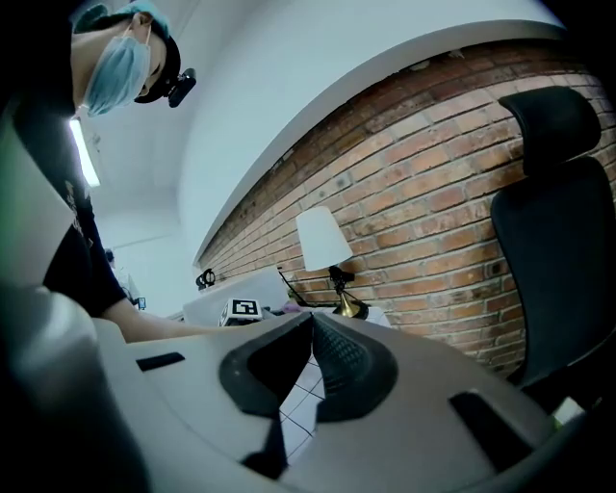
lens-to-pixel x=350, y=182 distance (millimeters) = 461
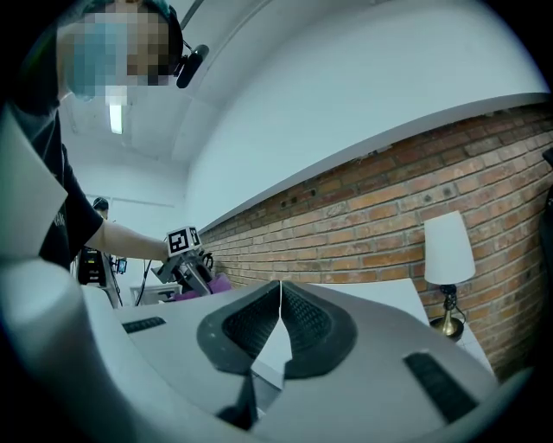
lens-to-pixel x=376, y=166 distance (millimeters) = 433
